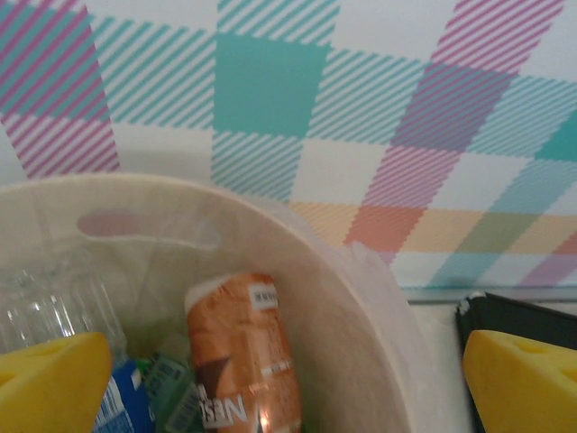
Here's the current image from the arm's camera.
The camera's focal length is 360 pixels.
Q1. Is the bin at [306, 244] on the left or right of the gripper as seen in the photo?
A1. Right.

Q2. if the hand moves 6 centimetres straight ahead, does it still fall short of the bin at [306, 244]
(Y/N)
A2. Y.

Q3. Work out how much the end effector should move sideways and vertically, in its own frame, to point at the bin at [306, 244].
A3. Right 1.2 centimetres; down 2.4 centimetres.

